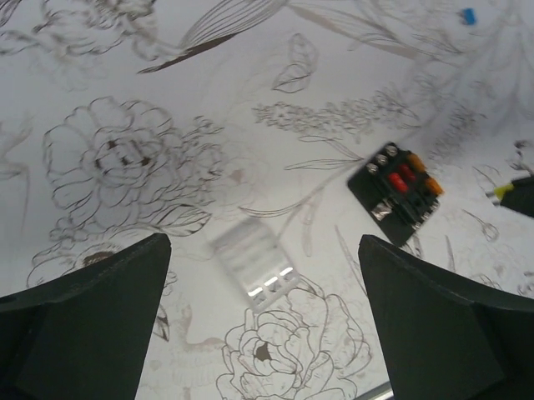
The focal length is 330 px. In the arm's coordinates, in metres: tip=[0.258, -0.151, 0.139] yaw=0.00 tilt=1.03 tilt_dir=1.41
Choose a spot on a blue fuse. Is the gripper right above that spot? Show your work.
Blue fuse: at (468, 12)
Going straight down, the gripper lands at: (218, 242)
Offset right in the image ≈ 0.286 m
Offset up in the image ≈ 0.268 m
Image right, in the arm's axes = (cos(yaw), sin(yaw)) = (cos(0.00), sin(0.00)) = (1.000, 0.000)
Image up, in the arm's axes = (-sin(yaw), cos(yaw)) = (0.000, 1.000)
Move = offset right × image right + offset up × image up = 0.286 × (1.000, 0.000) + 0.268 × (0.000, 1.000) = (0.286, 0.268) m
Target = tip + move = (0.258, -0.151) + (0.286, 0.268) = (0.544, 0.117) m
Length of the move = √(0.286² + 0.268²) = 0.392 m
Lined up (within 0.02 m)? 0.392 ≥ 0.02, so no
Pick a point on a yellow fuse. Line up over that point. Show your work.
Yellow fuse: at (414, 160)
Going straight down, the gripper lands at: (218, 242)
Offset right in the image ≈ 0.179 m
Offset up in the image ≈ 0.077 m
Image right, in the arm's axes = (cos(yaw), sin(yaw)) = (cos(0.00), sin(0.00)) = (1.000, 0.000)
Image up, in the arm's axes = (-sin(yaw), cos(yaw)) = (0.000, 1.000)
Move = offset right × image right + offset up × image up = 0.179 × (1.000, 0.000) + 0.077 × (0.000, 1.000) = (0.179, 0.077) m
Target = tip + move = (0.258, -0.151) + (0.179, 0.077) = (0.437, -0.074) m
Length of the move = √(0.179² + 0.077²) = 0.195 m
Lined up before moving (within 0.02 m)? 0.195 ≥ 0.02, so no
